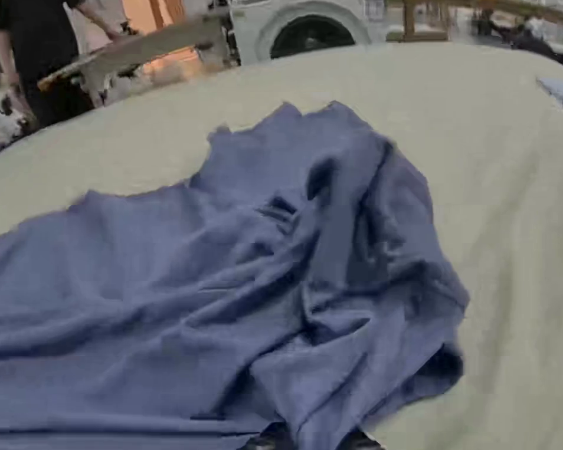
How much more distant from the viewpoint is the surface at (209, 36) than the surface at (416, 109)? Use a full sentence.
Subtracting the depth of the surface at (416, 109) from that of the surface at (209, 36) gives 98.2 cm.

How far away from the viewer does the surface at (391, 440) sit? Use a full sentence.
Relative to the camera, the surface at (391, 440) sits at a depth of 12.7 cm.

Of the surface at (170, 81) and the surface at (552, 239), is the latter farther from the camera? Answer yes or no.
no

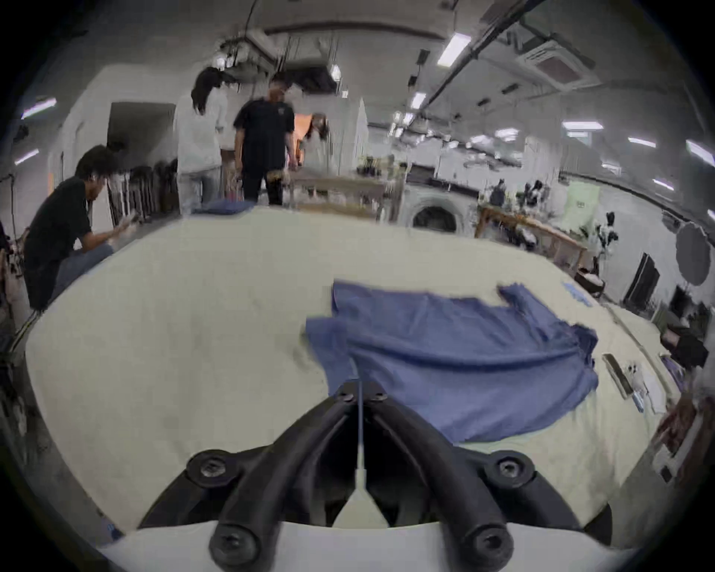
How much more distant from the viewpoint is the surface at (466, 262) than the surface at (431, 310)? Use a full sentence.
Subtracting the depth of the surface at (431, 310) from that of the surface at (466, 262) gives 27.0 cm.

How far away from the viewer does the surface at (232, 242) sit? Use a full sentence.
Relative to the camera, the surface at (232, 242) sits at a depth of 52.6 cm.

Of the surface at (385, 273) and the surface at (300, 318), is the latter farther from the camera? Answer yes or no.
no

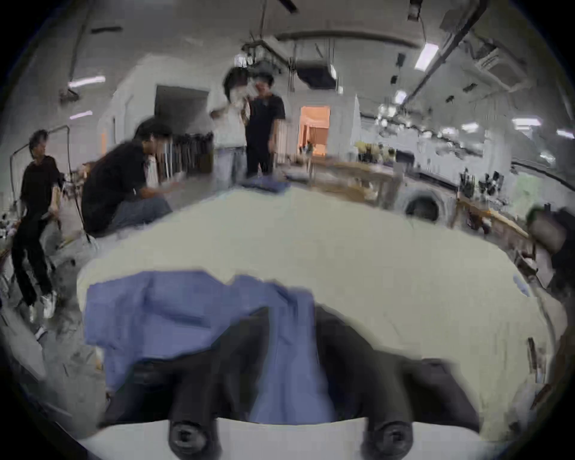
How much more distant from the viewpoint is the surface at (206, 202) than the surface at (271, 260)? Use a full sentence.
Subtracting the depth of the surface at (271, 260) from that of the surface at (206, 202) gives 24.3 cm.

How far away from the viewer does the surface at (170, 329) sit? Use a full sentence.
Relative to the camera, the surface at (170, 329) sits at a depth of 21.2 cm.

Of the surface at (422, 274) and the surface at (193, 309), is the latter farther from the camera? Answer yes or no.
no

